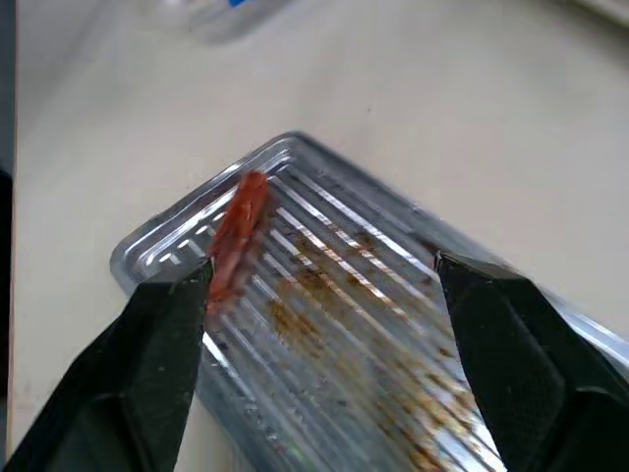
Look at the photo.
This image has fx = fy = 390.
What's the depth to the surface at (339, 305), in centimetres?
18.5
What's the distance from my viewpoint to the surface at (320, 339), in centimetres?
17.7
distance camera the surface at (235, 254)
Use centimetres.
20.3
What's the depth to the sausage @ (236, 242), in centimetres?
20.4
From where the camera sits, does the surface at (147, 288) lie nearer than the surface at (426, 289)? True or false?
true
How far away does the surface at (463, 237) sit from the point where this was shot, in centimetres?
19.2
